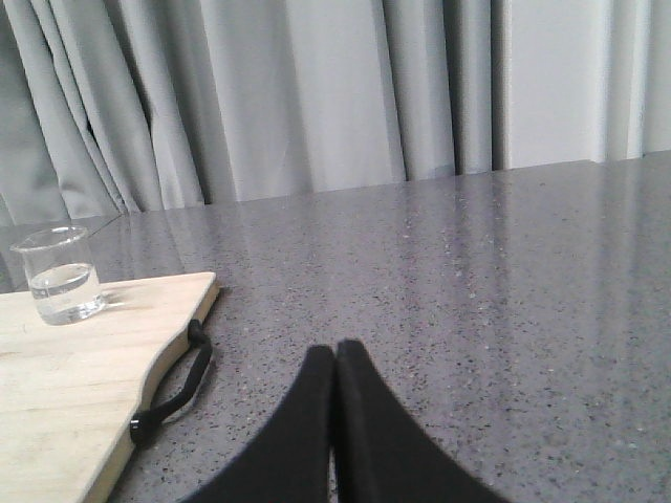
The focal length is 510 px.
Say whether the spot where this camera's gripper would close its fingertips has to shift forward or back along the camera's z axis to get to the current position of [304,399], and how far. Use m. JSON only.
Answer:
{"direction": "back", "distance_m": 0.030}

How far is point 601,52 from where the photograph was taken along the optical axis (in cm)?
68.0

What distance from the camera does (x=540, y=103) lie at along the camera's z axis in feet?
2.35

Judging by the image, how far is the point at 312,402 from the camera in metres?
0.09

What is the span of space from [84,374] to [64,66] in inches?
20.86

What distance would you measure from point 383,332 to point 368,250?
16.1 centimetres

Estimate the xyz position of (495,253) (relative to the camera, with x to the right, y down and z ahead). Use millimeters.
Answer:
(137, 11, 453)

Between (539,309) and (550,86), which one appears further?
(550,86)

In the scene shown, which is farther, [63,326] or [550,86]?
[550,86]

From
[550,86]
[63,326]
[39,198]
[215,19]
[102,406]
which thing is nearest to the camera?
[102,406]

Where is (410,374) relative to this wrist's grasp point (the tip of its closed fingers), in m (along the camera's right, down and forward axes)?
(0.040, 0.045, 0.179)

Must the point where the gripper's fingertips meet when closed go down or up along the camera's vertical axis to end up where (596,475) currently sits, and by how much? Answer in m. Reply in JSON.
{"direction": "down", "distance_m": 0.066}

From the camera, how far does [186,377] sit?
0.32m

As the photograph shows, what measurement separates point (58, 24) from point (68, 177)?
0.679ft

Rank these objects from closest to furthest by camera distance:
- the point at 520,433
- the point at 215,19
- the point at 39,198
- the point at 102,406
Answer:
the point at 520,433, the point at 102,406, the point at 215,19, the point at 39,198

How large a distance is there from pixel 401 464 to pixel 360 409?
0.053ft

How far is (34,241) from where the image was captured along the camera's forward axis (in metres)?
0.38

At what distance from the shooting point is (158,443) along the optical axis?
26.6 centimetres

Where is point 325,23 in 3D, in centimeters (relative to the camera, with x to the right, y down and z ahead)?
(-1.8, -29.0, 69.0)

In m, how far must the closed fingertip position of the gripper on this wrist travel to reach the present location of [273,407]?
0.18

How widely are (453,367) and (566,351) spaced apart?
0.218 ft

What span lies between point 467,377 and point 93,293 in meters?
0.28

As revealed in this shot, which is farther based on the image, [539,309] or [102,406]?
[539,309]

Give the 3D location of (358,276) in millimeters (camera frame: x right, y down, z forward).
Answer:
(16, 31, 442)

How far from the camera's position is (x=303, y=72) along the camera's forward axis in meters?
0.72

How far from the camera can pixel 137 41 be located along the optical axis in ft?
2.23

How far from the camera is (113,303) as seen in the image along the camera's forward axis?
0.40m
